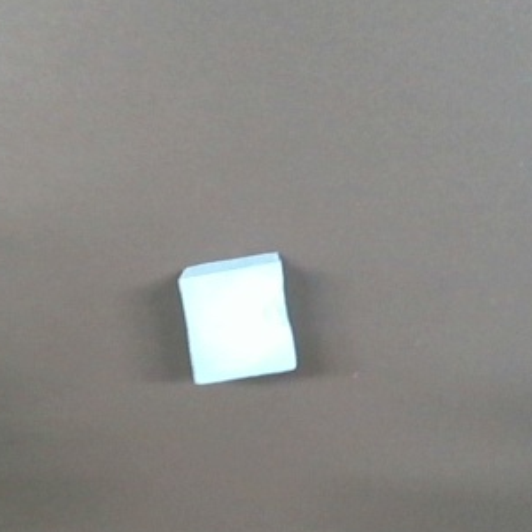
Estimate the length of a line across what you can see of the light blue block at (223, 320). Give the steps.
True size: about 5.6 cm
Edge pixels: (187, 326), (287, 311)
Size in pixels = sqrt((287 - 187)^2 + (326 - 311)^2) = 101 px
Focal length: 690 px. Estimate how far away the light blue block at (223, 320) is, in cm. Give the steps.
Distance = focal length * true size / size in pixels = 690 * 5.6 / 101 = 38.3 cm
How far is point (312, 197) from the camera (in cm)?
42.2
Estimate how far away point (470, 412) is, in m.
0.45
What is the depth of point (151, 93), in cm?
41.1
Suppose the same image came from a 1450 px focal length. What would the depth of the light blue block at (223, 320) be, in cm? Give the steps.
Distance = focal length * true size / size in pixels = 1450 * 5.6 / 101 = 80.4 cm
